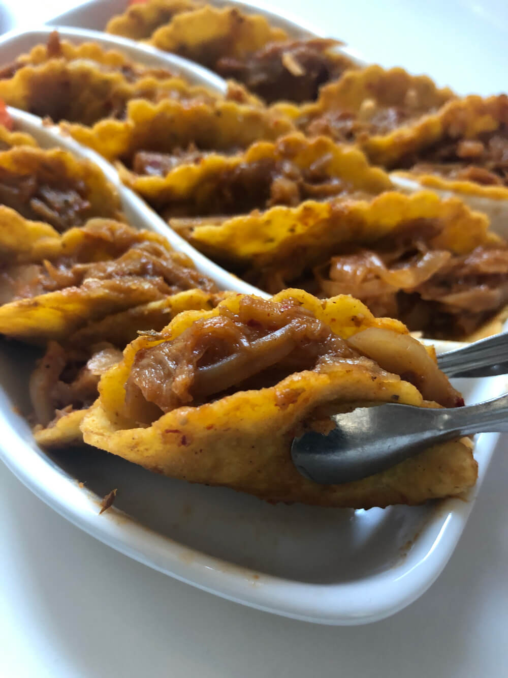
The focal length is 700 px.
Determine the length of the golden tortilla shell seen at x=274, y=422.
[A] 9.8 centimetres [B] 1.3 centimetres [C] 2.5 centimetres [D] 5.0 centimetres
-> [A]
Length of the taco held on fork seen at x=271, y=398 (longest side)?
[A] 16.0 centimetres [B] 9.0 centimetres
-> [B]
